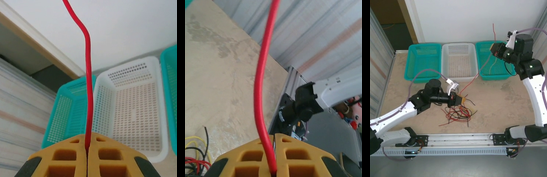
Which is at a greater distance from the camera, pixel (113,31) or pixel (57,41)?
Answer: pixel (57,41)
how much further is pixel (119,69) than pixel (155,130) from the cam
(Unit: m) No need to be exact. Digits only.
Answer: 0.12
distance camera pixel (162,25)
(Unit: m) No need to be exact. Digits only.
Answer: 0.52
